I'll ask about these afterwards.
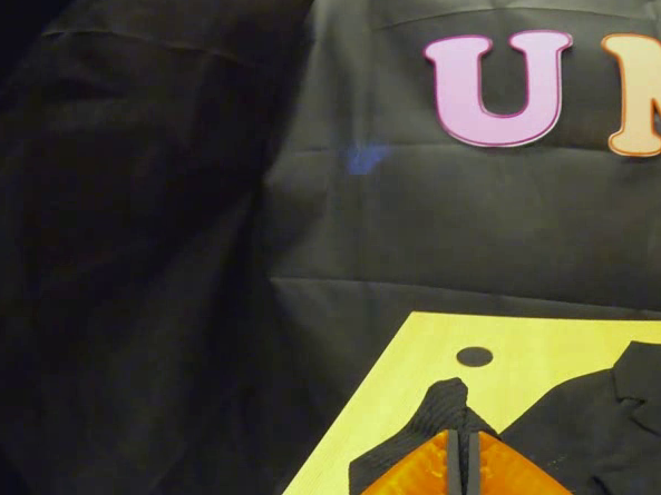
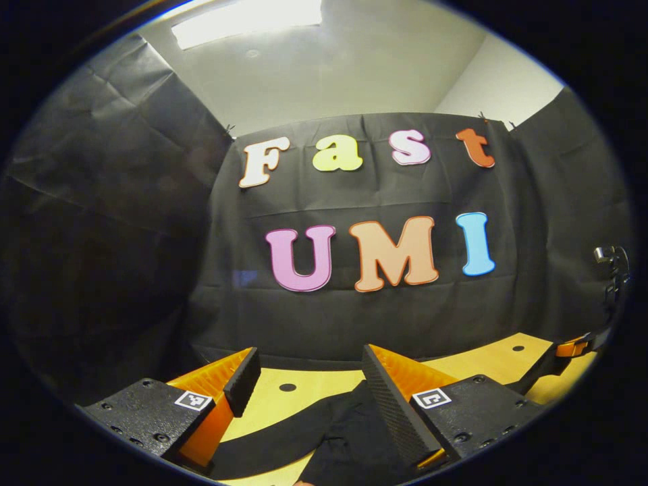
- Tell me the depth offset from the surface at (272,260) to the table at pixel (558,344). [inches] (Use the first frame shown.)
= -21.2
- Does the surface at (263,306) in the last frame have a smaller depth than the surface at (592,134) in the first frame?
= no
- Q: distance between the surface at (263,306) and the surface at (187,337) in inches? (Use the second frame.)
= 16.8
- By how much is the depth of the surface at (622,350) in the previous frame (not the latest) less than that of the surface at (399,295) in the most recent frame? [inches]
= 16.5
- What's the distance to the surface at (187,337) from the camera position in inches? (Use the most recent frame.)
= 29.4
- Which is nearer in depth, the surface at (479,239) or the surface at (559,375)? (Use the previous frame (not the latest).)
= surface at (559,375)
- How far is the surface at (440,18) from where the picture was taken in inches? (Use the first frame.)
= 24.6
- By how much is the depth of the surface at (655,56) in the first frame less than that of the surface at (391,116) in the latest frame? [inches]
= 21.1
